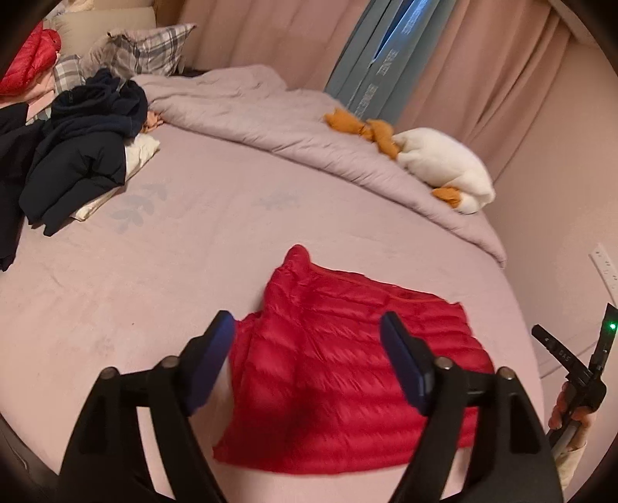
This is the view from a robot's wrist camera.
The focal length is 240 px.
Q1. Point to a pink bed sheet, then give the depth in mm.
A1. (153, 290), 269 millimeters

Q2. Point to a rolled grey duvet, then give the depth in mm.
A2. (270, 115), 687 millimeters

